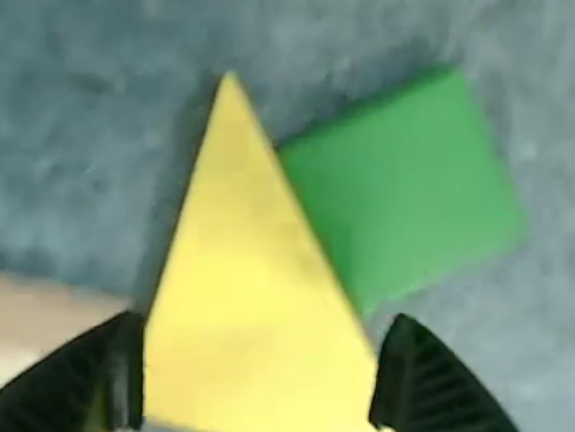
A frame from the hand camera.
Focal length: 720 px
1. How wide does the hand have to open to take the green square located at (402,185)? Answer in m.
0.03 meters
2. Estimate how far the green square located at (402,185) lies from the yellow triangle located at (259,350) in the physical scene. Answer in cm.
4 centimeters
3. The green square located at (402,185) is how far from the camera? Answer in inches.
5 inches
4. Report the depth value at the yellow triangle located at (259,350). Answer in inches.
6 inches
